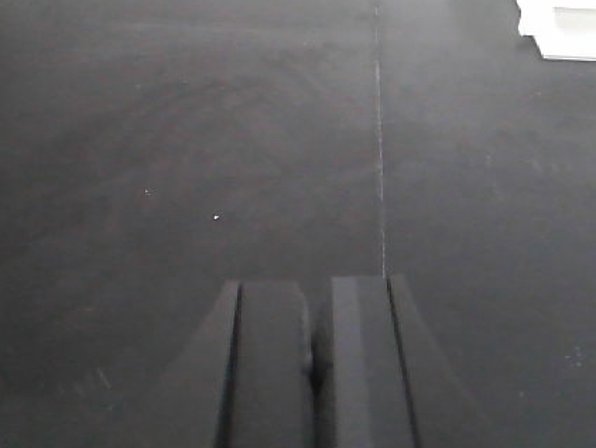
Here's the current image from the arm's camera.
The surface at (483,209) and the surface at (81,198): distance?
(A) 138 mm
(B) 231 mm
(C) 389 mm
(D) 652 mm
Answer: B
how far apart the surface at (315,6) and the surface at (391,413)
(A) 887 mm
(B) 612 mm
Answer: B
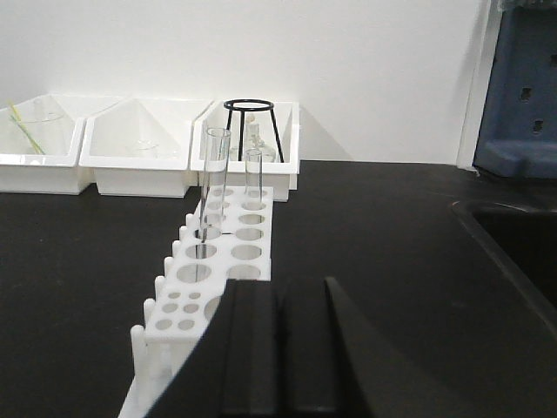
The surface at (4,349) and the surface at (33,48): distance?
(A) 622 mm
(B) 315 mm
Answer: A
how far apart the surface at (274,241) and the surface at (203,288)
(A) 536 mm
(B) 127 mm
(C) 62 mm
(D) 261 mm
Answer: D
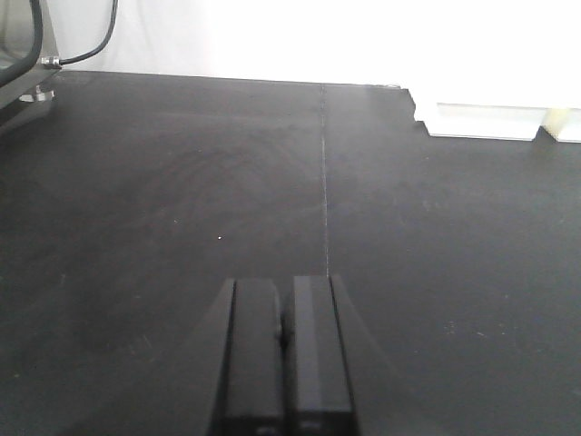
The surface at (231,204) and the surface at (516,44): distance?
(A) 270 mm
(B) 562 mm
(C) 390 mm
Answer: B
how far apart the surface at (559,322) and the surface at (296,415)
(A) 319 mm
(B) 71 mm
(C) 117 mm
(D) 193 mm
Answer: A
